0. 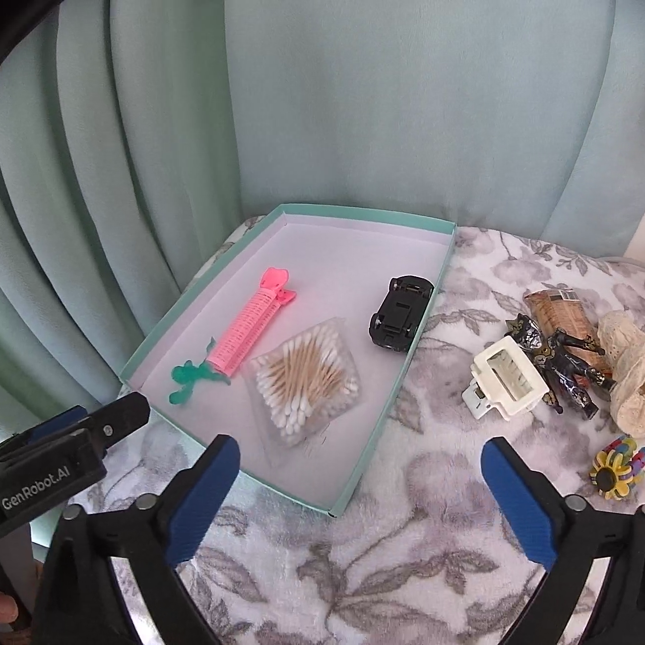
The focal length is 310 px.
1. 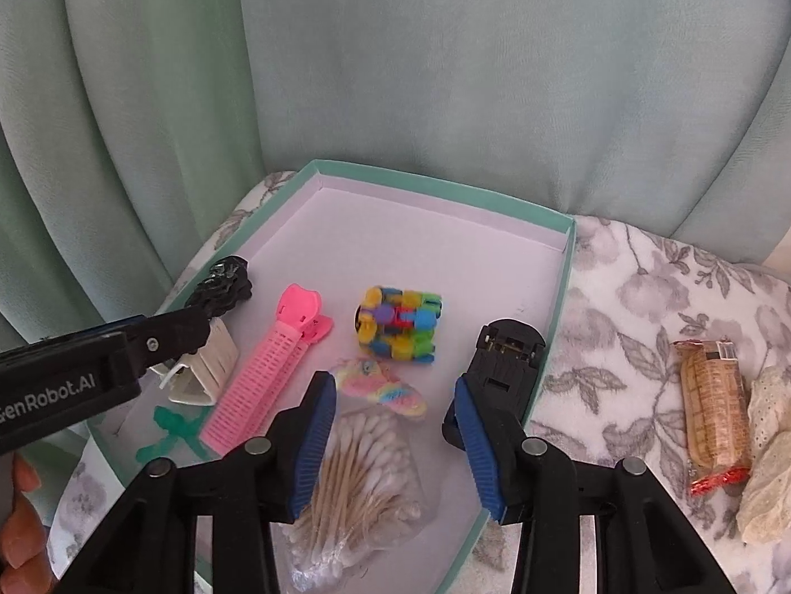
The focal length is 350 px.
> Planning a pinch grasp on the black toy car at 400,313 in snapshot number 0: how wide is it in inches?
1.3 inches
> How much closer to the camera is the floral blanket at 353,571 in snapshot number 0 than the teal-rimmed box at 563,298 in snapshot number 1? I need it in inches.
1.3 inches
